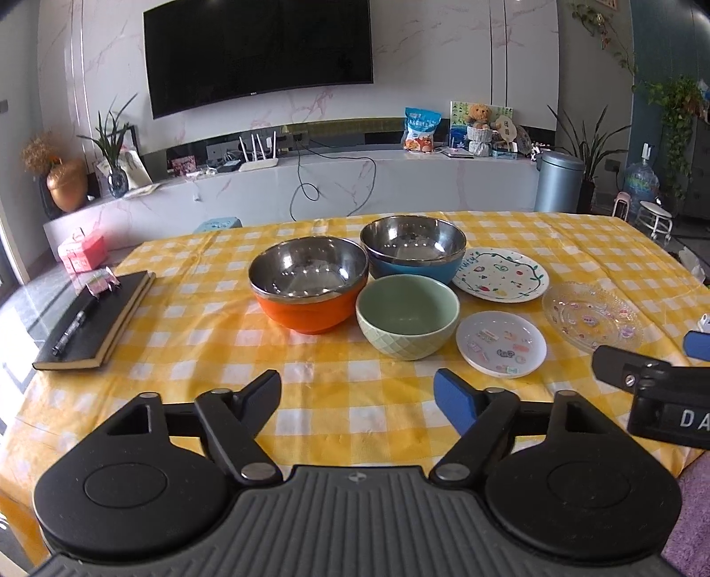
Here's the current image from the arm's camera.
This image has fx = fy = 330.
Judging by eye, the wall-mounted black television seen at (258, 49) is 1.29 m from the camera.
Pixel (170, 415) lies at roughly 0.09 m from the camera.
The estimated distance from the wall-mounted black television seen at (258, 49) to pixel (420, 104) is 0.94 m.
The distance between the lens and pixel (311, 146) is 1.73 m.
